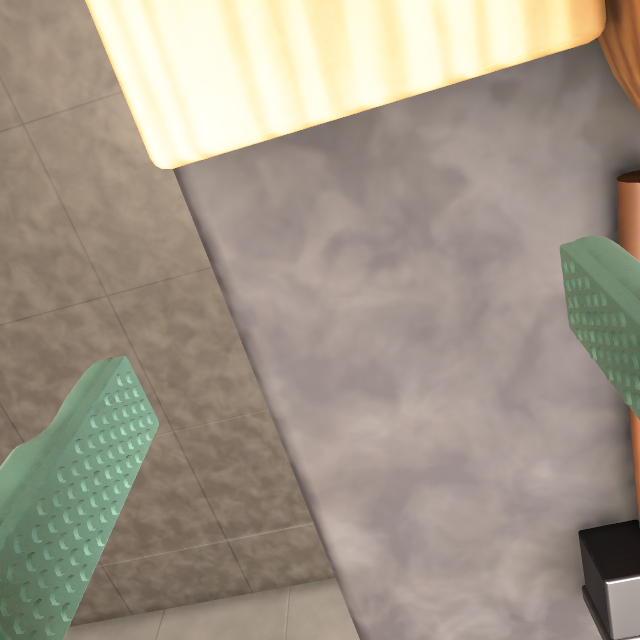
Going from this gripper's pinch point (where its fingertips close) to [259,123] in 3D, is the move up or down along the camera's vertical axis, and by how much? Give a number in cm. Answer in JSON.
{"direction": "up", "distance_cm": 7.3}

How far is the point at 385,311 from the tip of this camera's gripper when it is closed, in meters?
0.14

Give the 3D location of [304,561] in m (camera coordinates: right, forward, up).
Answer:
(-0.040, 1.547, -0.620)

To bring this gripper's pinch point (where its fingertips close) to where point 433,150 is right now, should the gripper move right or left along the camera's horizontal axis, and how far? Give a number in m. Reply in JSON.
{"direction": "right", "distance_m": 0.042}

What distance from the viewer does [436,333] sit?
29.1 cm

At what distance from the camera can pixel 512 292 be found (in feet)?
0.92

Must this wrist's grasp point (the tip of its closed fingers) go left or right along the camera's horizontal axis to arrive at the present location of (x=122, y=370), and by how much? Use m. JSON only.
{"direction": "left", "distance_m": 0.053}

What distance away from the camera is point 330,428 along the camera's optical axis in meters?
0.32

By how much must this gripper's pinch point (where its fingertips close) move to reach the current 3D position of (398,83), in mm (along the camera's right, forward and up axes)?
(20, 53, 84)

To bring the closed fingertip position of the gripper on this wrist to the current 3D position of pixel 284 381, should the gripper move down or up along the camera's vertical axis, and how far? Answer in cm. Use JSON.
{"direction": "down", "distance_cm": 2.6}

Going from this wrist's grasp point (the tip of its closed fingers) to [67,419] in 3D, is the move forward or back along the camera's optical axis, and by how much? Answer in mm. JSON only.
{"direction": "back", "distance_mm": 20}

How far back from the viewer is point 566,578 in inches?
14.24

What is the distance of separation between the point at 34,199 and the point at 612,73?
44.28 inches

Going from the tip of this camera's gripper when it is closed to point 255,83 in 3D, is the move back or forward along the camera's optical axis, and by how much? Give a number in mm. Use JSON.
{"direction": "forward", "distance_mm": 55}

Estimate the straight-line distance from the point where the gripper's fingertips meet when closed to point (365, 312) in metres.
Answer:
0.14

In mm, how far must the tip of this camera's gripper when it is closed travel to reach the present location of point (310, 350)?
152

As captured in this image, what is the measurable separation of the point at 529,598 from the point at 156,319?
100.9 centimetres

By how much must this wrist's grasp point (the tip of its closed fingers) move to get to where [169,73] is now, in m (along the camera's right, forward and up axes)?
(-0.055, 0.054, 0.087)

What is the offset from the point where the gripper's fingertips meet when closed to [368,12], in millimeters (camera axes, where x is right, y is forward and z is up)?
(10, 44, 102)

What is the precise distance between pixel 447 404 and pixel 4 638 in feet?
0.80
